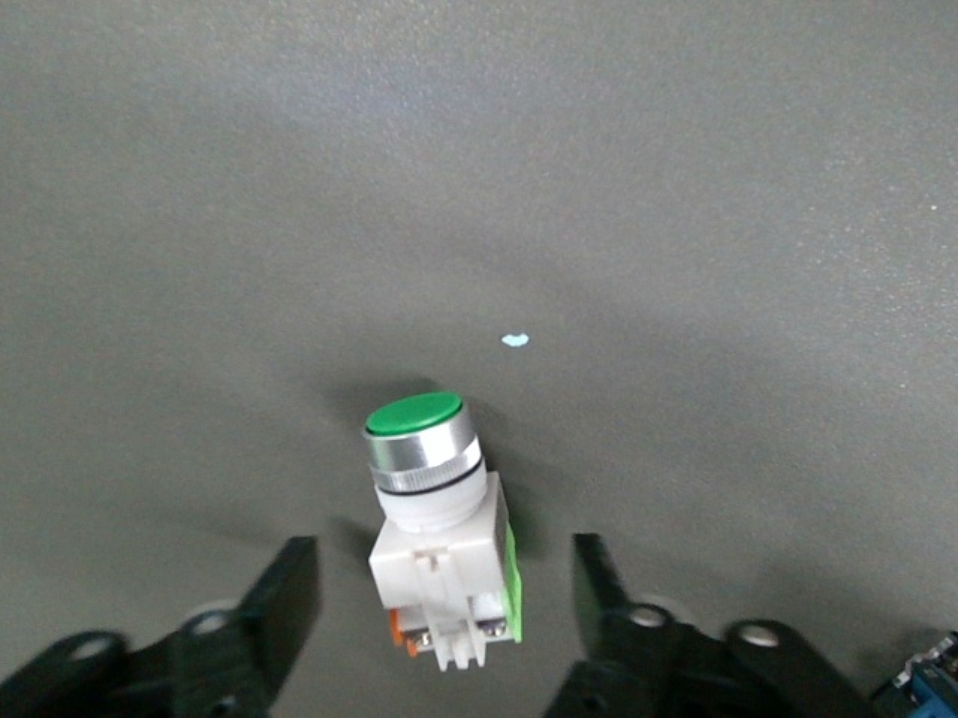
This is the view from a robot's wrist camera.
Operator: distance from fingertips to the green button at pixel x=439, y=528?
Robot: about 35 mm
